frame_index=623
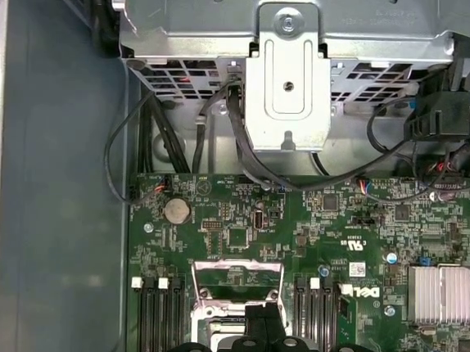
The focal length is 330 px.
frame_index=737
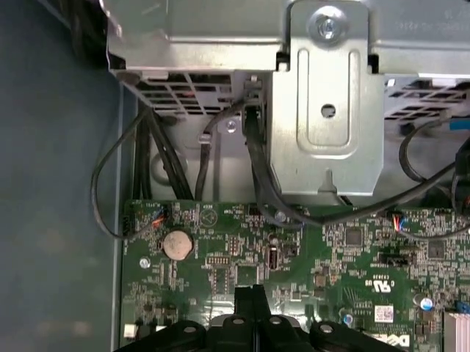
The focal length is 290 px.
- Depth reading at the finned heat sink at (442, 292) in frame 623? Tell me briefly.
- Looks like 0.243 meters.
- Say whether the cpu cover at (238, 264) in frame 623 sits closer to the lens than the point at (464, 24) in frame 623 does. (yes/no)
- No
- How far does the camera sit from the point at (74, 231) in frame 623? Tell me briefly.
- The point at (74, 231) in frame 623 sits about 0.188 meters away.
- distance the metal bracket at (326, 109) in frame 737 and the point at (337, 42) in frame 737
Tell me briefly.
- Somewhere around 0.029 meters.
